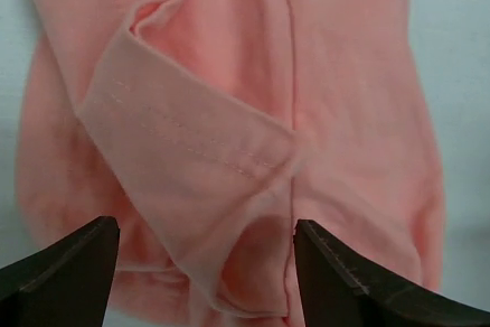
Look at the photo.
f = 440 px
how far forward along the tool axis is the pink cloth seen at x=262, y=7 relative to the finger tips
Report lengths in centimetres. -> 9.4 cm ahead.
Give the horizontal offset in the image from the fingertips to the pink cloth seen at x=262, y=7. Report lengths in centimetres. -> Just about 2.3 cm right.
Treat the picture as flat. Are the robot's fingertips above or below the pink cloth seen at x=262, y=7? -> The robot's fingertips appear below the pink cloth seen at x=262, y=7 in the picture.
